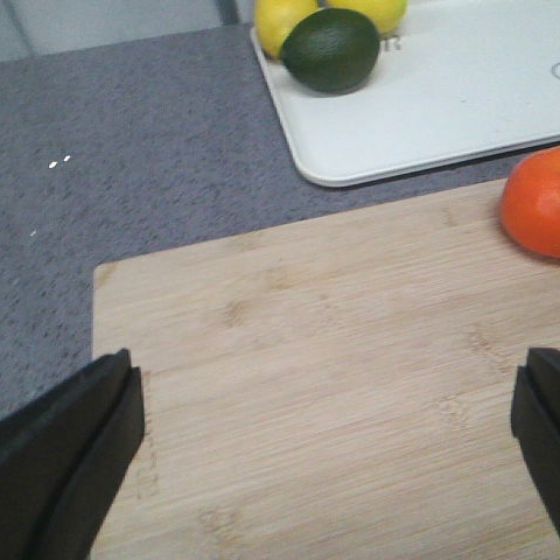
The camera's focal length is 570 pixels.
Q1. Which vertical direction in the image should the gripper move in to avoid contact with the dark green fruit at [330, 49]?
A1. down

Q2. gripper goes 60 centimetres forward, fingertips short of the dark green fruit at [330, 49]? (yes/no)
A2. No.

